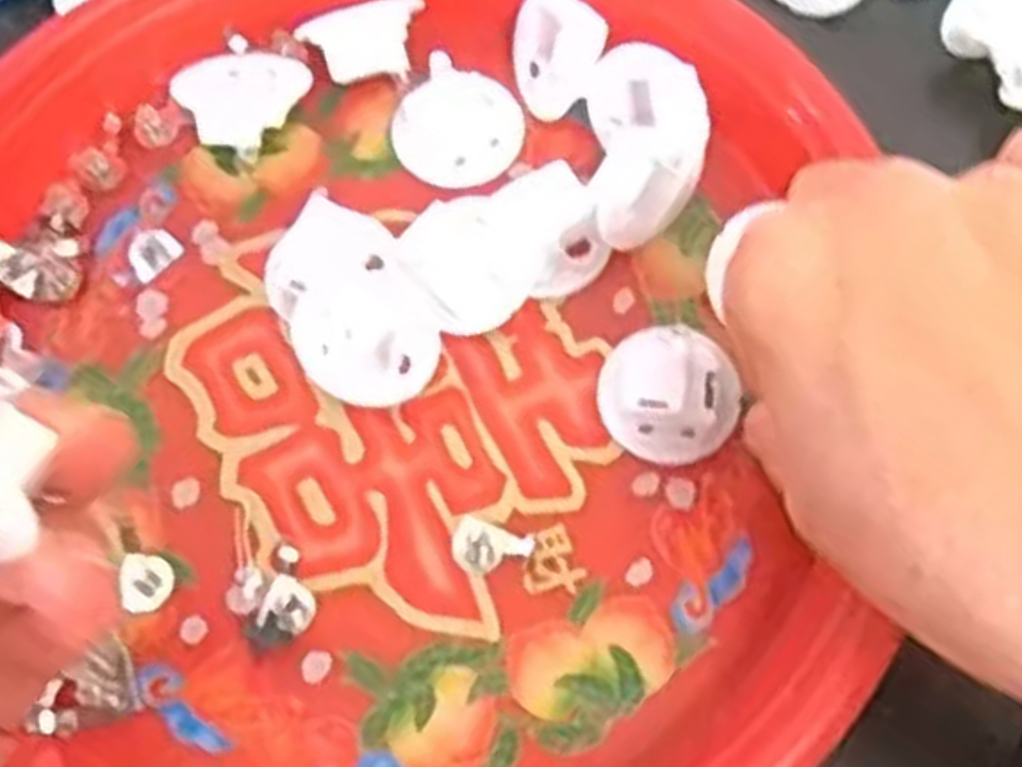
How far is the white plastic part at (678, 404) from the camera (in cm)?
30.0
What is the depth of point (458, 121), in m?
0.319
